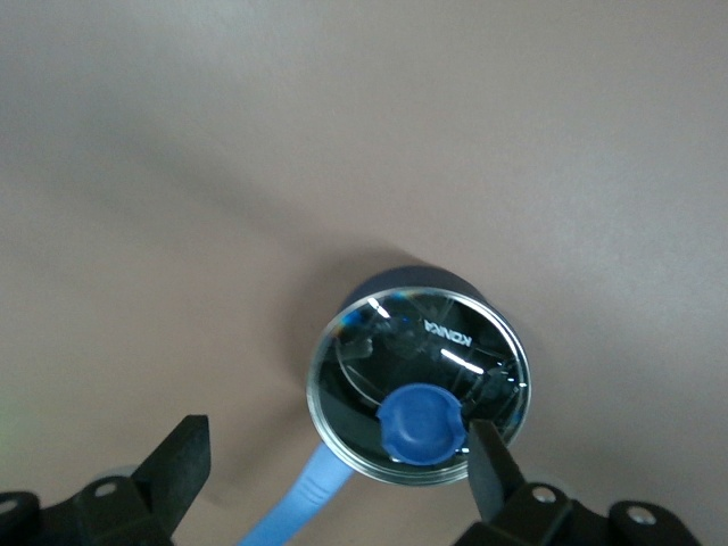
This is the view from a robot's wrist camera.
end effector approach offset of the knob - 13 cm.
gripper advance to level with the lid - 20 cm.
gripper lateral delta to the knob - 5 cm to the right.
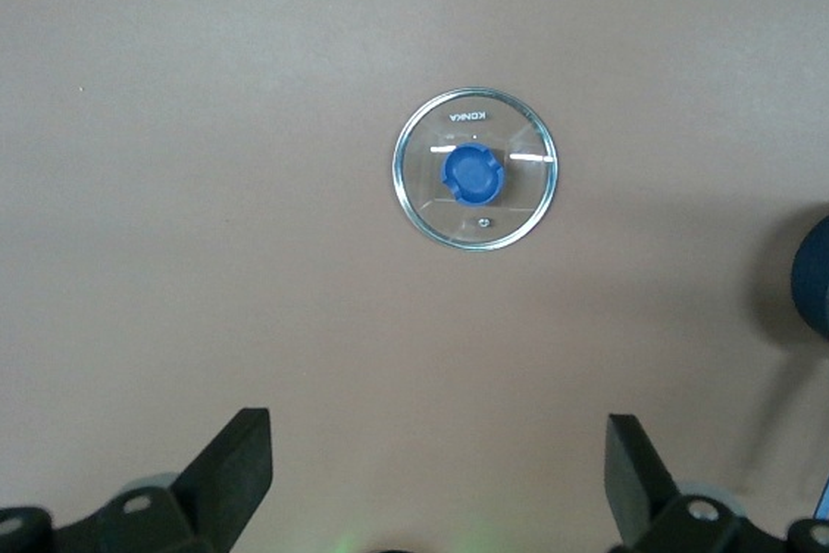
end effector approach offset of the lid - 40 cm.
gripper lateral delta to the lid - 1 cm to the right.
